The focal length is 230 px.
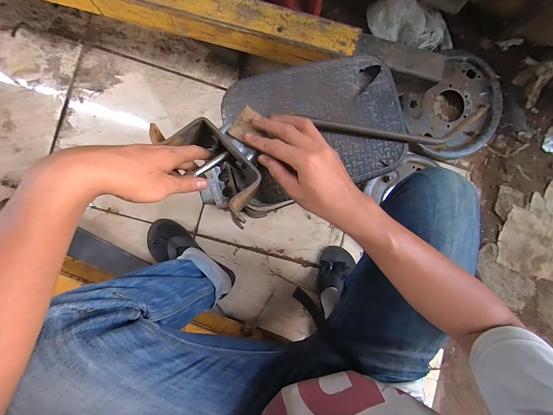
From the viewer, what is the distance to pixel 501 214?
701 mm

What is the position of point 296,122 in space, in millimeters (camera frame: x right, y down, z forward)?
(24, -103, 284)

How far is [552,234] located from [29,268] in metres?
1.11

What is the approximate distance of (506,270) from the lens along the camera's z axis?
27.25 inches

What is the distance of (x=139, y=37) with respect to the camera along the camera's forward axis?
0.61 meters

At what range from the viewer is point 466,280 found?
0.28 meters

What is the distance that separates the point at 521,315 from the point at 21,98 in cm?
154.2

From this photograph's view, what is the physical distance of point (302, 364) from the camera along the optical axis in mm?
372

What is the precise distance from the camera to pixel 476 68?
63.5cm

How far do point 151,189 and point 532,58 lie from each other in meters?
0.99

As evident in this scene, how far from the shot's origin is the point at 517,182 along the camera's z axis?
694 millimetres

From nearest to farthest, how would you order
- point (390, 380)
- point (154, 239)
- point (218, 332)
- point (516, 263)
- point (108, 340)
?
point (108, 340) → point (390, 380) → point (218, 332) → point (154, 239) → point (516, 263)

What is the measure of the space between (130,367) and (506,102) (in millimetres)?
1023

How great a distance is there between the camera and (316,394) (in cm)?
27.7

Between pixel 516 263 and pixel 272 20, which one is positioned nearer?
pixel 272 20

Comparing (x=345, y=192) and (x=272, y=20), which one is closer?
(x=345, y=192)

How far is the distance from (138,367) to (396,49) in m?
0.69

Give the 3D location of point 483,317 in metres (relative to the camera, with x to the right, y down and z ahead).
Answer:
(0.237, 0.125, 0.267)

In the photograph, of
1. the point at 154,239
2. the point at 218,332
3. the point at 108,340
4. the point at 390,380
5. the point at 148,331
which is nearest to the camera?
the point at 108,340

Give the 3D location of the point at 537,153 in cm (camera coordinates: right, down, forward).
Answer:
(75.6, -15.7, 67.7)

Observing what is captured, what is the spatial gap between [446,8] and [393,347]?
0.80 metres

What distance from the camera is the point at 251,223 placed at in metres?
0.65

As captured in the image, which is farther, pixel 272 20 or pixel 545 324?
pixel 545 324
